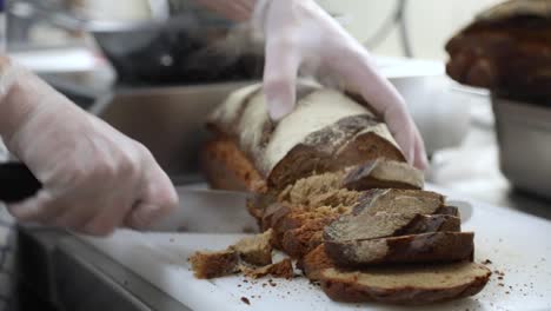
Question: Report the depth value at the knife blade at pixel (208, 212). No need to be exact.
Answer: 100cm

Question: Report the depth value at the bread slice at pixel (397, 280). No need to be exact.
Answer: 84cm

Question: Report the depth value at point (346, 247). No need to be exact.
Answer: 86cm

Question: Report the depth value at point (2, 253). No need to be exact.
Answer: 109cm

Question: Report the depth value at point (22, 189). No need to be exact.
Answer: 90cm

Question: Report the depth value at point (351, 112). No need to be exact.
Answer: 103cm

